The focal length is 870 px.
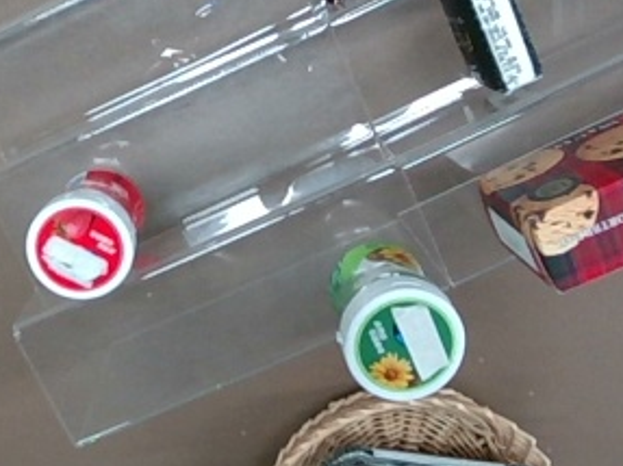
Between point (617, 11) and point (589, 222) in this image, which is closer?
point (589, 222)

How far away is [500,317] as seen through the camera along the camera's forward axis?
24.67 inches

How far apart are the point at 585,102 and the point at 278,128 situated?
7.94 inches

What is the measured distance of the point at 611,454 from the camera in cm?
66.1

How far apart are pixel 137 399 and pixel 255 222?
0.412ft

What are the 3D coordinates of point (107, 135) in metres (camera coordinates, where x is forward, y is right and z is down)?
(0.557, -0.134, -0.064)

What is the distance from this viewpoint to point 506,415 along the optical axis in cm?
64.7

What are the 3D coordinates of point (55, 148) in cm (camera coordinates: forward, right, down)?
(55.6, -16.9, -5.6)

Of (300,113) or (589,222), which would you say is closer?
(589,222)

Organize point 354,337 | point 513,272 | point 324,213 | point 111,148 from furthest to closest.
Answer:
point 513,272 > point 111,148 > point 324,213 > point 354,337

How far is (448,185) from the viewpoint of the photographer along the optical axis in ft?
1.891

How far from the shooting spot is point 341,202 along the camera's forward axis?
0.503 meters

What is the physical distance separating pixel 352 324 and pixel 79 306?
0.196 meters

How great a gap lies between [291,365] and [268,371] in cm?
1.8

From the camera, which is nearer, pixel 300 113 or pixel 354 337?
pixel 354 337

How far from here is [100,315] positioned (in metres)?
0.501

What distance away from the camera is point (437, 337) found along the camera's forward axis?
1.210 feet

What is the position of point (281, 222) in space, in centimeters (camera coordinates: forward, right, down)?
(49.9, -1.8, -0.7)

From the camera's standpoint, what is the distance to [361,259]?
0.432 meters

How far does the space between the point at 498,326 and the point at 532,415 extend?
7.4cm

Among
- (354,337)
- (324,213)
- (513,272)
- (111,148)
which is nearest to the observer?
(354,337)

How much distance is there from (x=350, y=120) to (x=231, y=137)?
0.080 meters

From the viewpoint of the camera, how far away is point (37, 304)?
50.4 cm
